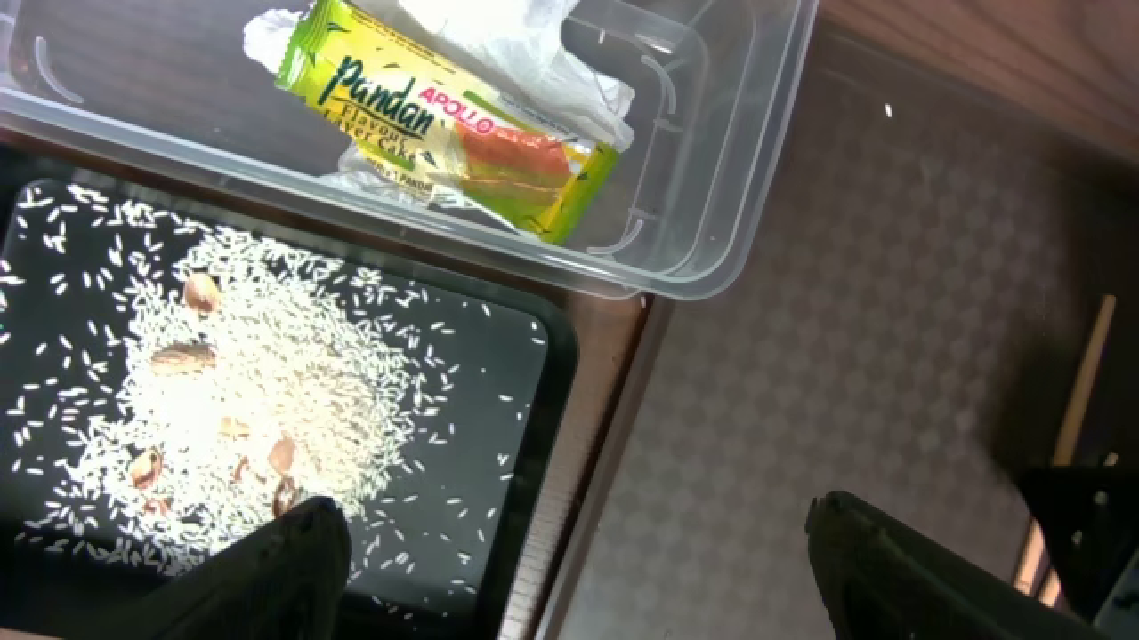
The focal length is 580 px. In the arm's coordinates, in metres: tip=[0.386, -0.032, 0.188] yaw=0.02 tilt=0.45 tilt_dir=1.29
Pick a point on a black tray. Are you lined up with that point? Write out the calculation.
Black tray: at (61, 587)
Going straight down, the gripper lands at: (516, 378)
Offset right in the picture ≈ -0.211 m
Offset up in the picture ≈ -0.097 m
Picture right, in the arm's axes = (cos(yaw), sin(yaw)) = (cos(0.02), sin(0.02)) = (1.000, 0.020)
Picture up, in the arm's axes = (-sin(yaw), cos(yaw)) = (-0.020, 1.000)
Move = offset right × picture right + offset up × picture up = -0.211 × (1.000, 0.020) + (-0.097) × (-0.020, 1.000) = (-0.209, -0.101) m
New position = tip + move = (0.386, -0.032) + (-0.209, -0.101) = (0.177, -0.133) m
Distance to move = √((-0.209)² + (-0.101)²) = 0.232 m
Lined up (within 0.02 m)? 0.232 ≥ 0.02, so no
